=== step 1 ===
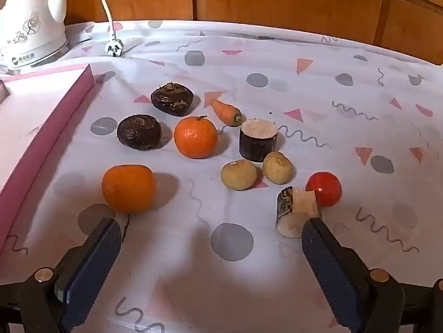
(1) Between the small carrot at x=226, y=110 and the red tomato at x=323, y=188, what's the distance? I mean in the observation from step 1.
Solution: about 0.134 meters
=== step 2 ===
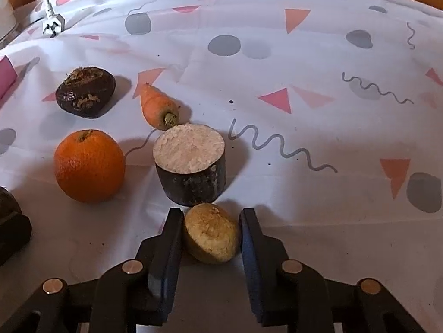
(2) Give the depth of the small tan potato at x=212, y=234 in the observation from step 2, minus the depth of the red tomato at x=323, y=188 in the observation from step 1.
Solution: -0.093 meters
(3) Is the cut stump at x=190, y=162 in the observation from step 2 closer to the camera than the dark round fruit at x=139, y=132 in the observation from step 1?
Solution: yes
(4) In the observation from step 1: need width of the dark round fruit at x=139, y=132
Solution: about 0.044 meters
